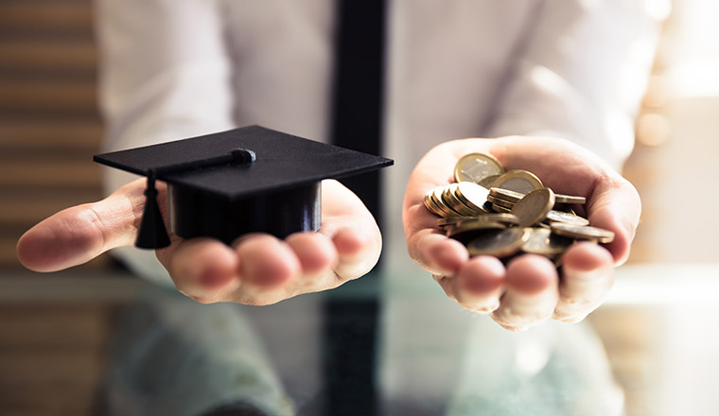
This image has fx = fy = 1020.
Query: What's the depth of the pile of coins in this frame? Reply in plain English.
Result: About 43 centimetres from the camera.
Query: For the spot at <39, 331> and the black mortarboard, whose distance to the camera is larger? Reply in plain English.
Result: The spot at <39, 331>, it's more distant.
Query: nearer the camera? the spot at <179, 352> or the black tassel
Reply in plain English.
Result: The black tassel is nearer the lens.
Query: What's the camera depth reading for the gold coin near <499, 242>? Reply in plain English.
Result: I'd say 39 centimetres.
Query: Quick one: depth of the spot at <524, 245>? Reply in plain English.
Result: I'd estimate 39 centimetres.
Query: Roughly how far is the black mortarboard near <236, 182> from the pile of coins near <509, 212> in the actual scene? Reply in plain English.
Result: It's about 12 centimetres.
